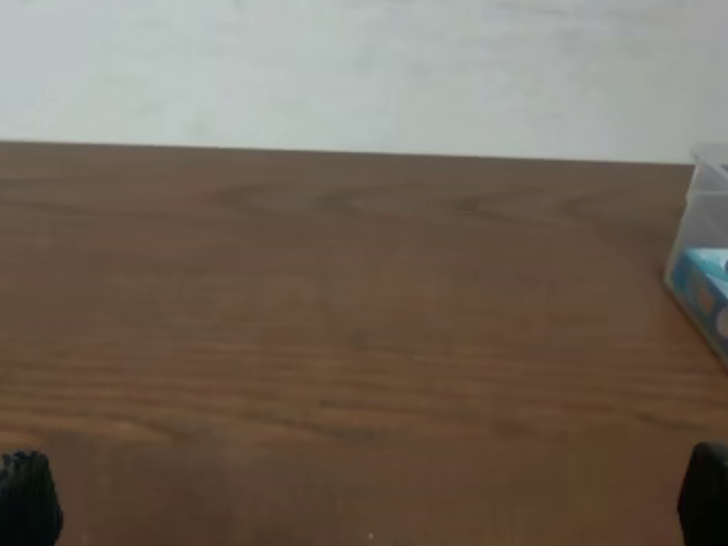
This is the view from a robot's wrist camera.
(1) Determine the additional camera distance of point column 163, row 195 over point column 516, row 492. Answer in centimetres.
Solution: 21.4 cm
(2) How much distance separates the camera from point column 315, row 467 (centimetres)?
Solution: 31.2 cm
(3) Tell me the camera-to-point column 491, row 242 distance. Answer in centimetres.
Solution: 50.2 cm
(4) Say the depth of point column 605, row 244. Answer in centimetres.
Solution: 51.6 cm
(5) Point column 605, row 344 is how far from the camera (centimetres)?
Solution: 40.9 cm
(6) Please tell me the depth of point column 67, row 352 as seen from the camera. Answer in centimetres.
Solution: 36.4 cm
